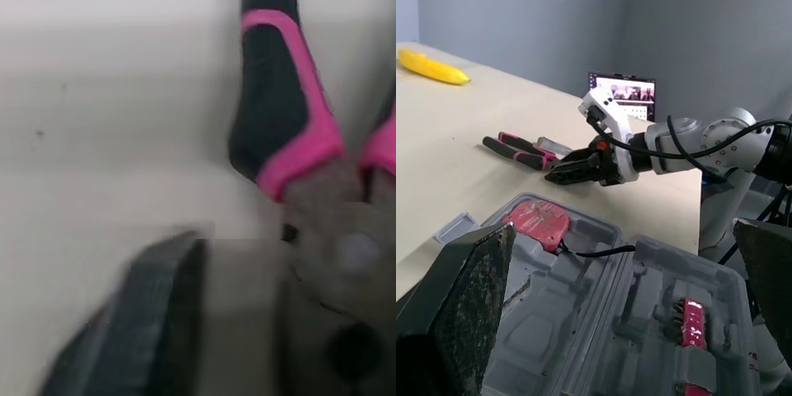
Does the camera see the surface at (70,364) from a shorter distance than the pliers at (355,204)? yes
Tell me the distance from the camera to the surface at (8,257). 11.1 centimeters
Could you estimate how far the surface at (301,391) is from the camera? 7.5 centimeters
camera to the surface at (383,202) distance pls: 8.5 centimeters
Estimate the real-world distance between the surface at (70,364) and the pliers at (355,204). 5.0 centimeters
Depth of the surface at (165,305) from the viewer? 6.9 centimeters
